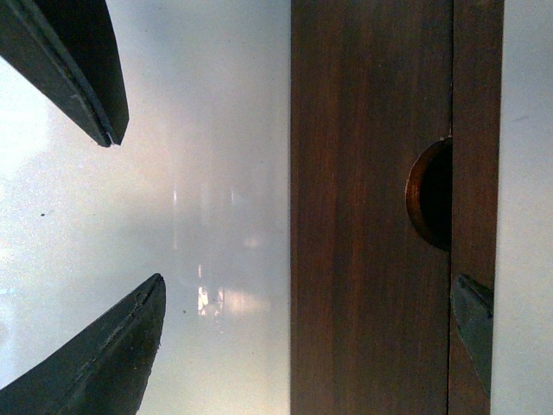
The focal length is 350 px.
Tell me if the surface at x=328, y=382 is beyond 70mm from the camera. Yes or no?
Yes

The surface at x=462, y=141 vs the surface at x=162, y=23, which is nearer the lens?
The surface at x=462, y=141

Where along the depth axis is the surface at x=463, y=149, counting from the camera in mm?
107mm

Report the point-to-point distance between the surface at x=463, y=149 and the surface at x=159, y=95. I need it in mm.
155mm

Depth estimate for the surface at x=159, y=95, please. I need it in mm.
189mm

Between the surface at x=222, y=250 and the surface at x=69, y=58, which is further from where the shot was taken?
The surface at x=222, y=250

